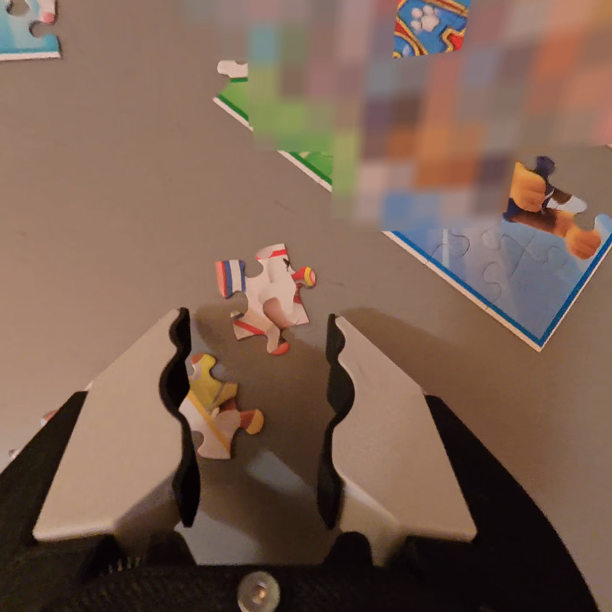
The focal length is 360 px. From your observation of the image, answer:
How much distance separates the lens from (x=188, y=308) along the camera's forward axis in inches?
6.12

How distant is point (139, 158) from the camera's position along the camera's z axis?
0.170m

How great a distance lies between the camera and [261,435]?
0.481 ft

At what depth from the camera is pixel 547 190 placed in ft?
0.669

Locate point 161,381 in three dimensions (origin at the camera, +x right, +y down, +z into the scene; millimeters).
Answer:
(-39, 21, 90)

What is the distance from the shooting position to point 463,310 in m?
0.179

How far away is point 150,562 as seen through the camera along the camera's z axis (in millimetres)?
56

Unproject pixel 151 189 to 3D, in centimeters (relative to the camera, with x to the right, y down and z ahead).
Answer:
(-7.3, -5.3, 16.8)

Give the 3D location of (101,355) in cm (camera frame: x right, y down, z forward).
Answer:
(-8.9, 2.2, 14.3)

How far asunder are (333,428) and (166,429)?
0.126ft

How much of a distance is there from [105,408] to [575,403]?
198 mm

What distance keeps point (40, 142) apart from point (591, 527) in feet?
0.997

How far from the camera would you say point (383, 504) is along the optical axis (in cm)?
6.4

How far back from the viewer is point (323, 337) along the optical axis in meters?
0.163

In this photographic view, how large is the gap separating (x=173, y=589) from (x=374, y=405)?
2.33 inches

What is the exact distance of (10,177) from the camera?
0.514 feet

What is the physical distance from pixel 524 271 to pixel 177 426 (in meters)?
0.180
